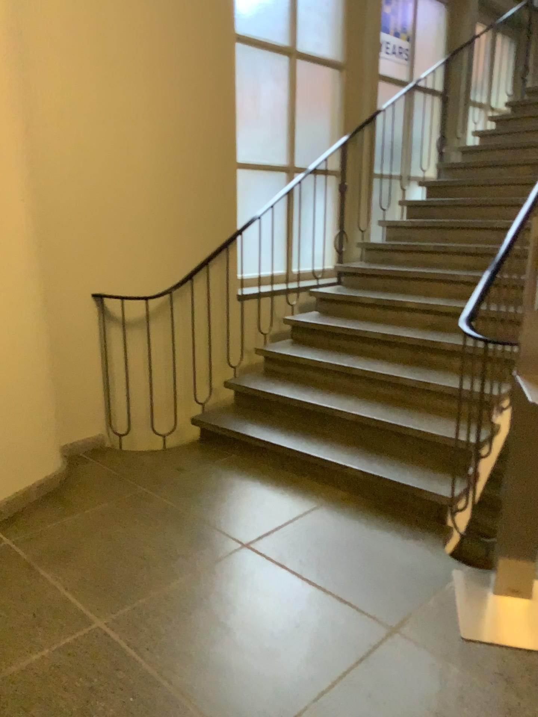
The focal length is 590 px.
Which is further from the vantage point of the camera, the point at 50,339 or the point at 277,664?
the point at 50,339

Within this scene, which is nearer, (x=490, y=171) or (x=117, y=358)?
(x=117, y=358)

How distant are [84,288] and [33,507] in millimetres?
1198

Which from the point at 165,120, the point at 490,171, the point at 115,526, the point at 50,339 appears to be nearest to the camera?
the point at 115,526

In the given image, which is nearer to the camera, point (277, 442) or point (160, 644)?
point (160, 644)

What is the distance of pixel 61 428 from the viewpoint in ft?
10.6

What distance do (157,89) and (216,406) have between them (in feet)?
6.26

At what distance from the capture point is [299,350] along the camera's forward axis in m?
3.93

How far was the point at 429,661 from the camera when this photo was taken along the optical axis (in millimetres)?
1836

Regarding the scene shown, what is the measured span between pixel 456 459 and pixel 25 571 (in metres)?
1.98

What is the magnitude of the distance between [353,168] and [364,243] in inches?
23.8

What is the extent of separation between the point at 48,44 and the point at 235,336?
6.58ft

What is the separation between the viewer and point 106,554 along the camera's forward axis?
238 cm

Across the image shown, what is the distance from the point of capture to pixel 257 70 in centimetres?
418

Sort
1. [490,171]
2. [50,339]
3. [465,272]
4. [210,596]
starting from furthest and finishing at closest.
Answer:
1. [490,171]
2. [465,272]
3. [50,339]
4. [210,596]

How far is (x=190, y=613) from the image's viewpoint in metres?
2.04

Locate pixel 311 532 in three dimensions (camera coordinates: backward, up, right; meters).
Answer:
(-2.59, -0.80, 0.19)

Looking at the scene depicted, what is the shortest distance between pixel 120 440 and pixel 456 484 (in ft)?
6.34

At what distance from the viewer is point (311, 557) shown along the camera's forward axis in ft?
7.85

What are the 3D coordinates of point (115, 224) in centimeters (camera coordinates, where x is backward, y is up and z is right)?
(-335, 72, -87)

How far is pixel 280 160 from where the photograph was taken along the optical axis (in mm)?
4512

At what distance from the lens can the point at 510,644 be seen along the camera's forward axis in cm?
190

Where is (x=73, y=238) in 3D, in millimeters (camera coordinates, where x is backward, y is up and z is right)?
(-3174, 605, -1049)
